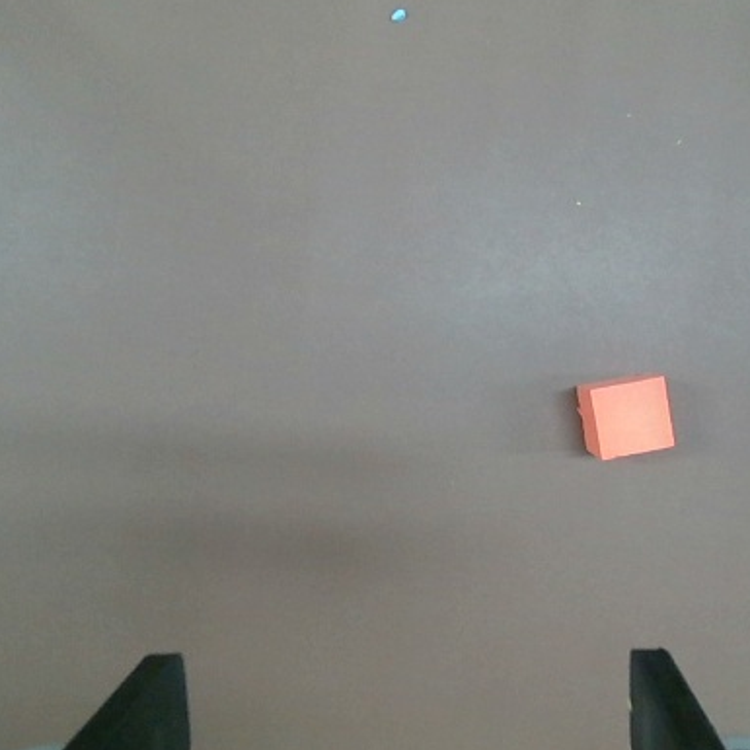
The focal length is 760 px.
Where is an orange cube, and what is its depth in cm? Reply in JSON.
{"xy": [628, 415], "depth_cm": 61.1}
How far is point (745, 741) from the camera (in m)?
0.69
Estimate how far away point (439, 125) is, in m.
0.65
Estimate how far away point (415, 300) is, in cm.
66.0
